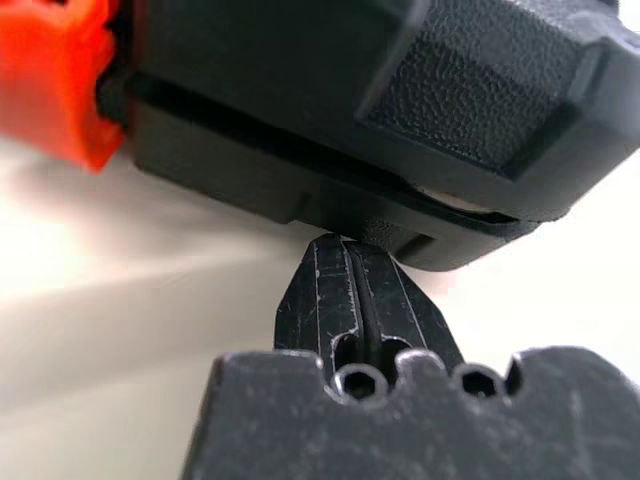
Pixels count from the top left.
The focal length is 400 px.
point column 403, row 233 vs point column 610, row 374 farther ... Point column 403, row 233.
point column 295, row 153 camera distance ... 6.9 cm.
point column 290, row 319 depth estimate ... 6.5 cm.
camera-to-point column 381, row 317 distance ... 6.3 cm.
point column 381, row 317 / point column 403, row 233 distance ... 2.6 cm.
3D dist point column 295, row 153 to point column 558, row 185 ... 4.4 cm.
